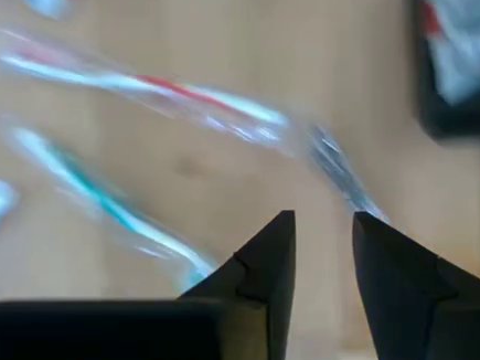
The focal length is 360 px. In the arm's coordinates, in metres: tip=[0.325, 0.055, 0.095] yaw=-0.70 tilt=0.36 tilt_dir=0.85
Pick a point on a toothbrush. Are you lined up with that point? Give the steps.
Toothbrush: pixel (46, 152)
Where the gripper would land: (310, 196)
Error right in the image: about -0.155 m
Error up in the image: about 0.024 m
Image right, in the arm's axes = (cos(yaw), sin(yaw)) = (cos(-0.70), sin(-0.70)) = (0.765, -0.644)
Image up, in the arm's axes = (-sin(yaw), cos(yaw)) = (0.644, 0.765)
Move = error right * image right + error up * image up = -0.155 * (0.765, -0.644) + 0.024 * (0.644, 0.765) = (-0.103, 0.118) m
New position = tip + move = (0.325, 0.055) + (-0.103, 0.118) = (0.222, 0.173) m
Distance to move = sqrt((-0.103)^2 + 0.118^2) = 0.157 m
Lined up (within 0.02 m)? 0.157 >= 0.02, so no
